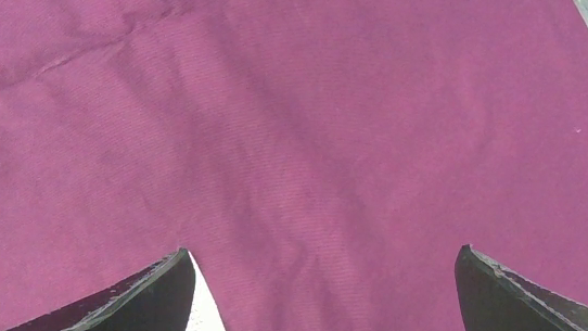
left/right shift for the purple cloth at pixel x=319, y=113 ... Left: 0.4 cm.
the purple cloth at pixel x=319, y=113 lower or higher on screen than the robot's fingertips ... Higher.
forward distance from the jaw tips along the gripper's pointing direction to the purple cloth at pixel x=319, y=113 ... 15.9 cm.
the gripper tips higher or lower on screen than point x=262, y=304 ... Higher.
